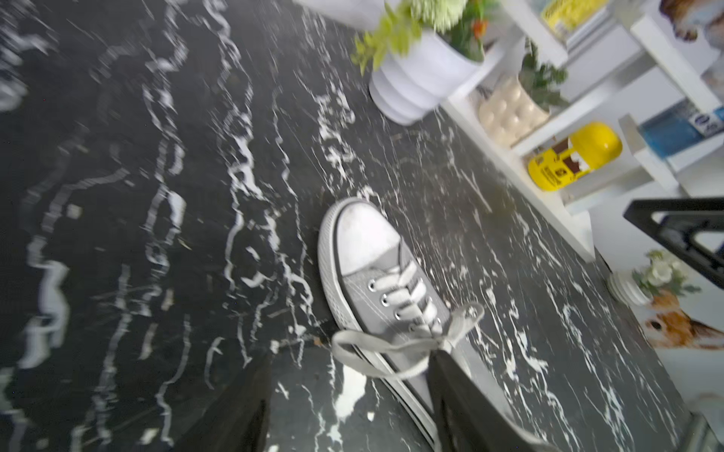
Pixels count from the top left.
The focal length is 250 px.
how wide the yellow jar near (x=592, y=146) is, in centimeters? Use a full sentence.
A gripper closing on the yellow jar near (x=592, y=146) needs an opening of about 6.7 centimeters.
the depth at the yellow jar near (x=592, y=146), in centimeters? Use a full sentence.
The picture puts the yellow jar near (x=592, y=146) at a depth of 41.1 centimeters.
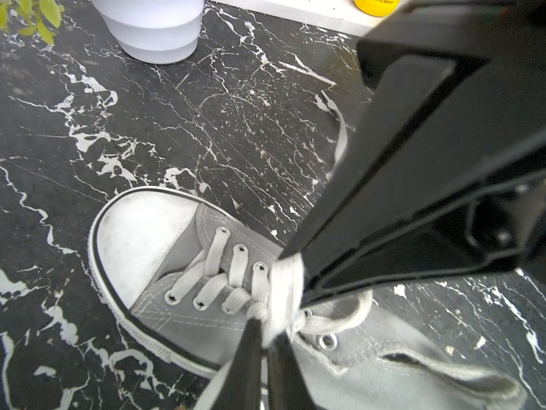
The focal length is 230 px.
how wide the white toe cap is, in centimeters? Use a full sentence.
A gripper closing on the white toe cap needs an opening of about 4.5 centimeters.
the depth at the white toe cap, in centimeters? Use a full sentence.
The picture puts the white toe cap at a depth of 14.0 centimeters.
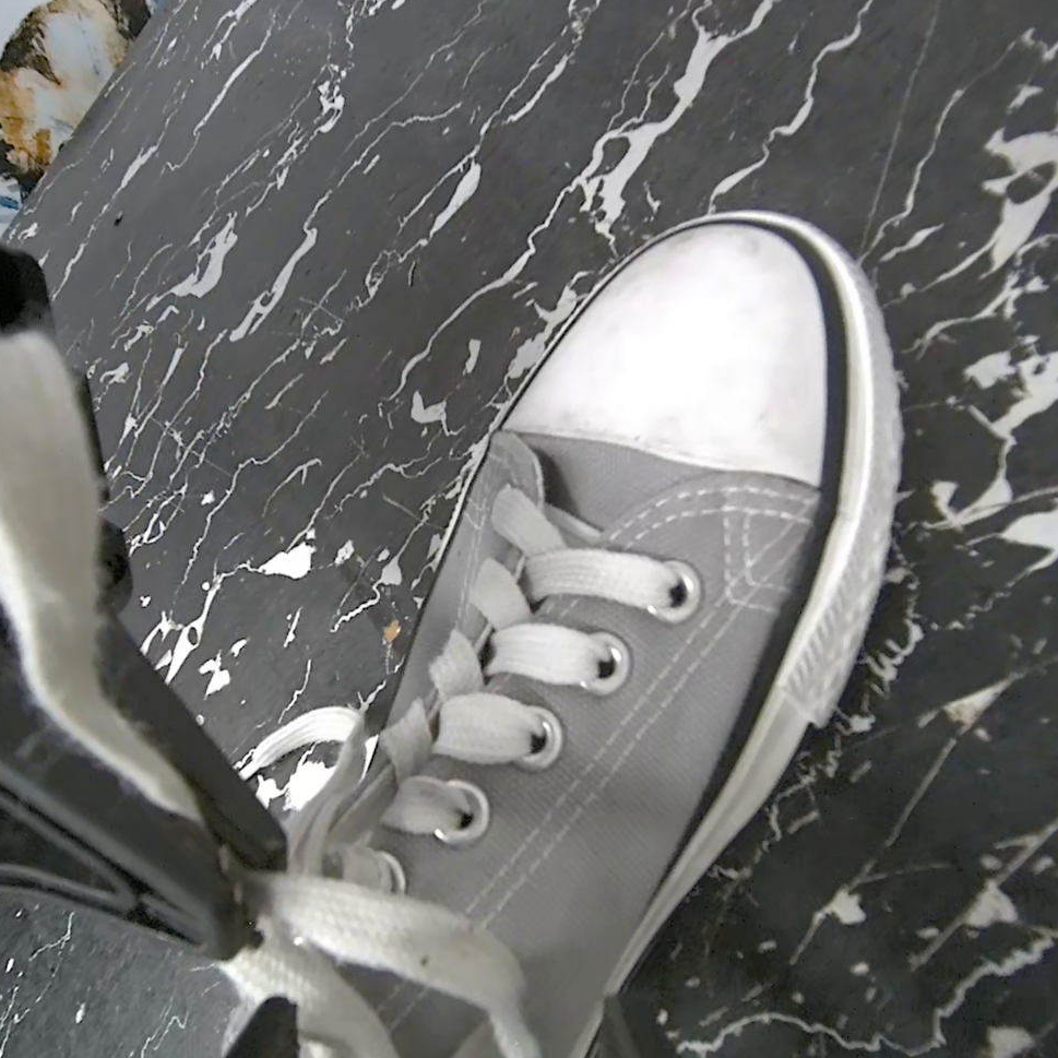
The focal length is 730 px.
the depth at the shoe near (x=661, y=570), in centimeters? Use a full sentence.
The picture puts the shoe near (x=661, y=570) at a depth of 12.2 centimeters.
